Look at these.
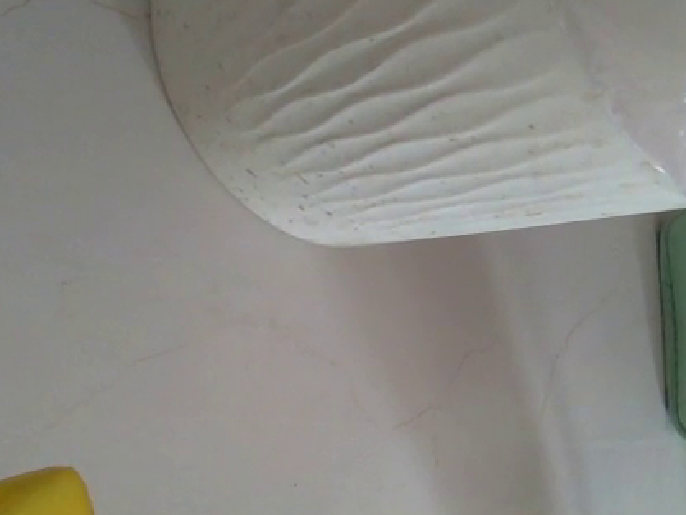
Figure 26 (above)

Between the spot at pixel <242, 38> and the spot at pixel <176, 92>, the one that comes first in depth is the spot at pixel <242, 38>.
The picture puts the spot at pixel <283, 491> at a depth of 330 millimeters.
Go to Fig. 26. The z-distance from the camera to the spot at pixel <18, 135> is 271 millimeters.
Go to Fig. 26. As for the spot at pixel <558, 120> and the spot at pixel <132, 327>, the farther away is the spot at pixel <132, 327>.
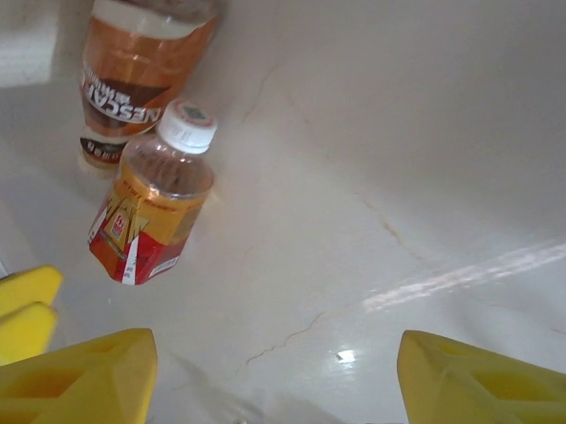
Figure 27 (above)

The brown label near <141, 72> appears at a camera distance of 191 millimeters.
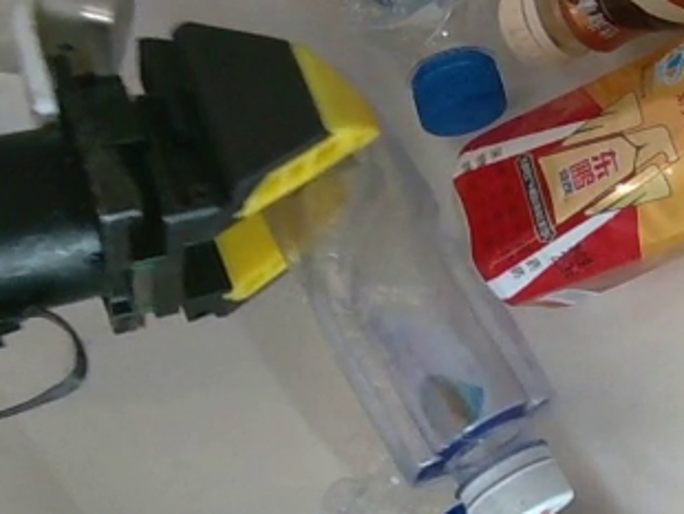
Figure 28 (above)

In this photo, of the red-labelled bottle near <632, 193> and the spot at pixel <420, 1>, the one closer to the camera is the red-labelled bottle near <632, 193>.
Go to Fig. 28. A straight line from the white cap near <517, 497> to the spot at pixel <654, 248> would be 87 millimeters long.
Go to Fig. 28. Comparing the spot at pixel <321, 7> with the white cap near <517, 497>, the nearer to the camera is the white cap near <517, 497>.
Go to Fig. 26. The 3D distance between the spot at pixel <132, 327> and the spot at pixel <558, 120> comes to 200 millimeters.
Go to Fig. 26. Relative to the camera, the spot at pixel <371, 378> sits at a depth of 381 millimeters.
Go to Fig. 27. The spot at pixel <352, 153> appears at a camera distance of 200 millimeters.
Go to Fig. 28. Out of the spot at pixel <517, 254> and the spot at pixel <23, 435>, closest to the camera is the spot at pixel <517, 254>.
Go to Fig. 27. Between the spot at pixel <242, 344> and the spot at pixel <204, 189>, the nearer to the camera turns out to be the spot at pixel <204, 189>.
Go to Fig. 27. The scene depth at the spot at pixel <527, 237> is 170 millimeters.
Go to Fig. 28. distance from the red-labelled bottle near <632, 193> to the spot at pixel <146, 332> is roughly 325 millimeters
